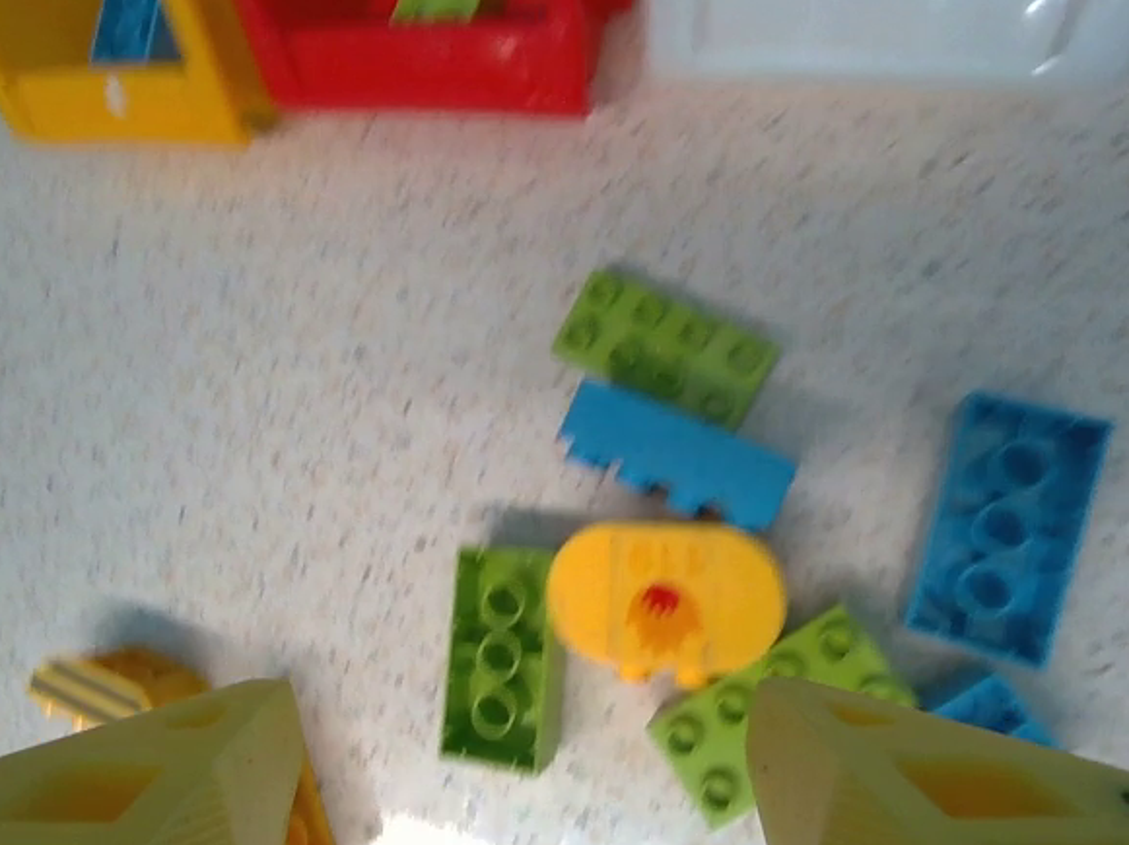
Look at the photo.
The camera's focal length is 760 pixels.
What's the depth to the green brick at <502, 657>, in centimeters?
The depth is 22.9 cm.
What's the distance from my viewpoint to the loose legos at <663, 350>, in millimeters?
I'd say 234 mm.
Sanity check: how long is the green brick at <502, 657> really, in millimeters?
Around 64 mm, longest side.
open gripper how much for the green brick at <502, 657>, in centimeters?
Somewhere near 3.4 cm.
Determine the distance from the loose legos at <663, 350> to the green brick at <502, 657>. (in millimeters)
Estimated: 105 mm.
